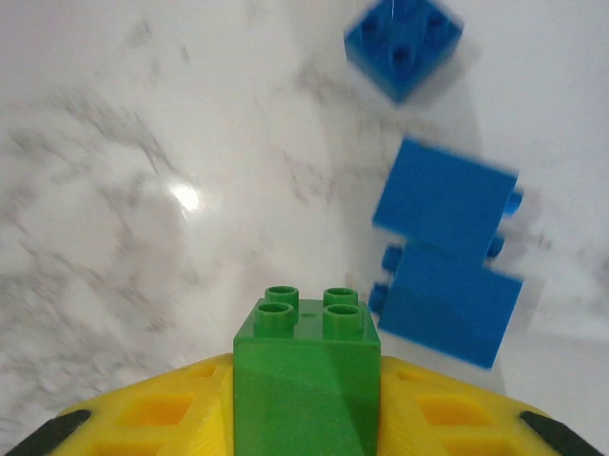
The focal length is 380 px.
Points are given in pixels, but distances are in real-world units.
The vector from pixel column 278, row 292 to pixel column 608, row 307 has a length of thirteen centimetres.
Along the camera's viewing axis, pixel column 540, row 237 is fifteen centimetres out.
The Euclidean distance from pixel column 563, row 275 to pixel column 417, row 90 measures nine centimetres.
